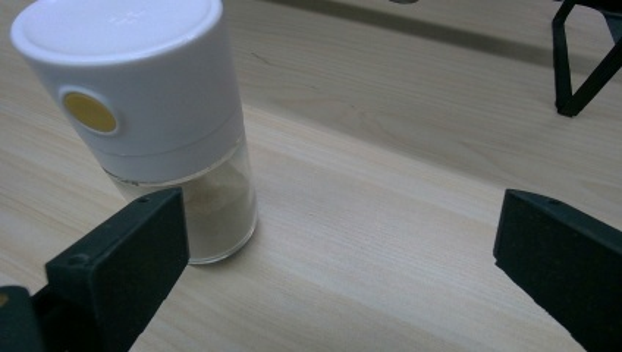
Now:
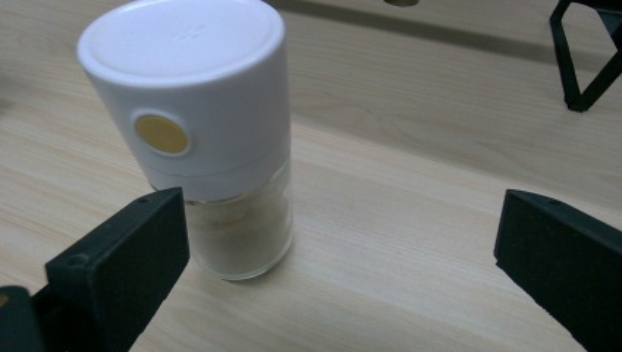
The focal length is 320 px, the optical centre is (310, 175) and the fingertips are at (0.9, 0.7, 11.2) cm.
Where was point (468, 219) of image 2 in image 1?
[438, 218]
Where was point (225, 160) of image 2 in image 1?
[158, 142]
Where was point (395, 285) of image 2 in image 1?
[354, 279]
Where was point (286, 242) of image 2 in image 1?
[248, 230]
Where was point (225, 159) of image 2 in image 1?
[158, 140]
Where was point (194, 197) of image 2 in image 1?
[135, 177]
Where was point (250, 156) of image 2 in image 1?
[185, 139]
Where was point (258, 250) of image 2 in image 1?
[214, 235]
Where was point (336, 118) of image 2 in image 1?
[318, 112]
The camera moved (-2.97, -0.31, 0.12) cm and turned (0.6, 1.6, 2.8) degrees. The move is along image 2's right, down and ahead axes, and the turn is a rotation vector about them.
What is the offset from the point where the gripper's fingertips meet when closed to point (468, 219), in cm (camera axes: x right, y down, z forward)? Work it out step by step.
Same point in image 1: (438, 218)
Lens distortion: small
With the camera's turn undone = (438, 218) rotated by (-0.6, -1.6, -2.8) degrees = (430, 215)
Parallax in x = 430 - 468 = -38 px
Pixels from centre = 430 - 310 = 120 px
Depth = (focal length * move right - pixels from centre * move ahead) / parallax = (320 * (-2.97) - 120 * 0.12) / (-38) = (-950.4 - 14.4) / (-38) = -964.8 / (-38) = 25.4 cm
Right of the camera = (x - centre x) * depth / focal length = (468 - 310) * 25.4 / 320 = 12.5 cm
Down from the camera = (y - centre y) * depth / focal length = (219 - 175) * 25.4 / 320 = 3.5 cm
Offset = (right, down, depth) - fingertips = (12.5, 3.5, 25.4) - (0.9, 0.7, 11.2) = (11.6, 2.8, 14.2) cm
Would closing now pinch that exact spot? no
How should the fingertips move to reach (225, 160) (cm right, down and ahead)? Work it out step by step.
Same point in image 1: (158, 142)
Lens distortion: small
With the camera's turn undone = (158, 142) rotated by (-0.6, -1.6, -2.8) degrees = (146, 153)
Parallax in x = 146 - 225 = -79 px
Pixels from centre = 146 - 310 = -164 px
Depth = (focal length * move right - pixels from centre * move ahead) / parallax = (320 * (-2.97) - (-164) * 0.12) / (-79) = (-950.4 - (-19.68)) / (-79) = -930.72 / (-79) = 11.8 cm
Right of the camera = (x - centre x) * depth / focal length = (225 - 310) * 11.8 / 320 = -3.1 cm
Down from the camera = (y - centre y) * depth / focal length = (160 - 175) * 11.8 / 320 = -0.6 cm
Offset = (right, down, depth) - fingertips = (-3.1, -0.6, 11.8) - (0.9, 0.7, 11.2) = (-4.0, -1.3, 0.6) cm
Would closing now pinch that exact spot? maybe
